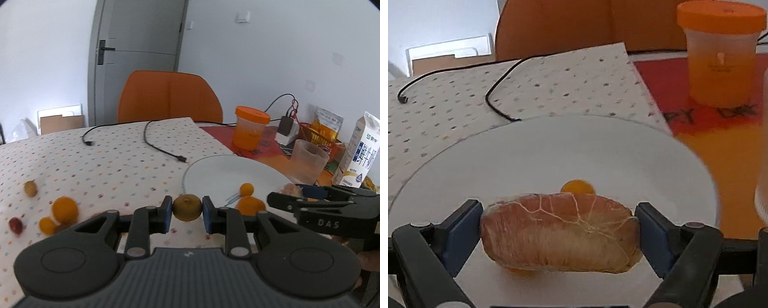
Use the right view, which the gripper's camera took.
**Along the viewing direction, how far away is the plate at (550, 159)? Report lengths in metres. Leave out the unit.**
0.283

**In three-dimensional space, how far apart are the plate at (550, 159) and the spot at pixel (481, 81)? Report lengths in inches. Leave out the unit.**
10.4

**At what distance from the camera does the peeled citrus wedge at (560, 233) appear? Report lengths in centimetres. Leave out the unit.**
12.1

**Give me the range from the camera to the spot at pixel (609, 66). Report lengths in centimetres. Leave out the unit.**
49.6

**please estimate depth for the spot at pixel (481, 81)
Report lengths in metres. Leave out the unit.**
0.493

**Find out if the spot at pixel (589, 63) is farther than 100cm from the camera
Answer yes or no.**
No.

